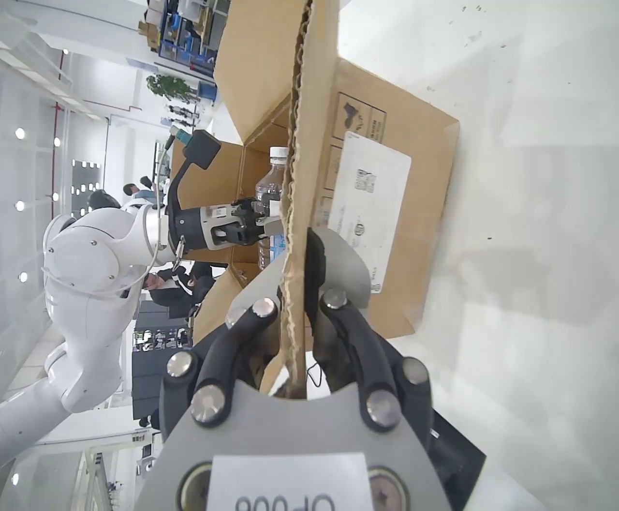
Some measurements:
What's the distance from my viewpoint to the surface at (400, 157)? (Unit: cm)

~18.9 cm.

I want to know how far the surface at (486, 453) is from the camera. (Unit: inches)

~7.4 in.

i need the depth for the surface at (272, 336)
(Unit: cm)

~8.4 cm.

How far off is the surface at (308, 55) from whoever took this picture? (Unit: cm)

~9.2 cm.

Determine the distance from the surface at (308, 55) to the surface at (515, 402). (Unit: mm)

~288 mm.

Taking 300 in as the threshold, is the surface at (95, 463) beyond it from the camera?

No.

